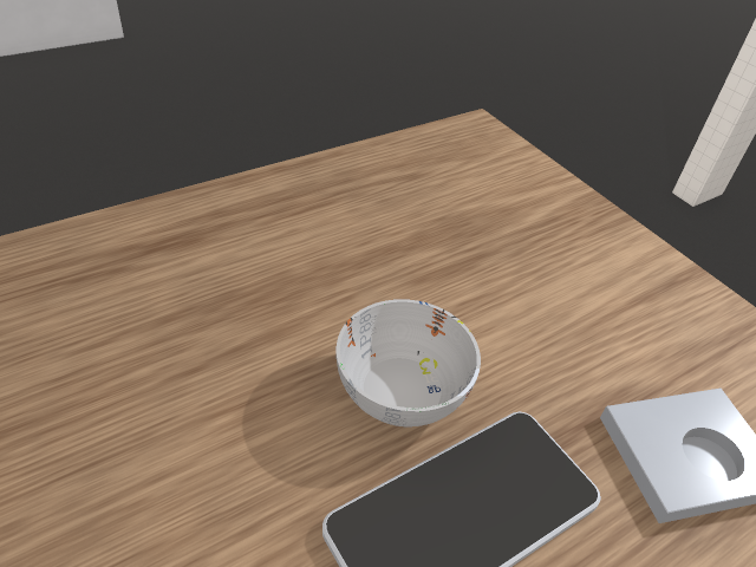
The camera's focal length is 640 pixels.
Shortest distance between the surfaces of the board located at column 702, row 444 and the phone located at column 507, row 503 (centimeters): 2.8
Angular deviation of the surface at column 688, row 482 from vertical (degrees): 90
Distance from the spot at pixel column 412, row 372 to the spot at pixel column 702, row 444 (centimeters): 18.4
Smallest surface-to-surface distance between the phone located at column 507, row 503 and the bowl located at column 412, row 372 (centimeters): 1.7
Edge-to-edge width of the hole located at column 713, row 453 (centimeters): 3.6
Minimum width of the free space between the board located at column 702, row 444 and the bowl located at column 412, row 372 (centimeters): 8.7
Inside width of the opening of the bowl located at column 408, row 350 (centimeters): 8.2
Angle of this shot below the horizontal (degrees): 44
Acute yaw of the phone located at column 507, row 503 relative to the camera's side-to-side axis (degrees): 32
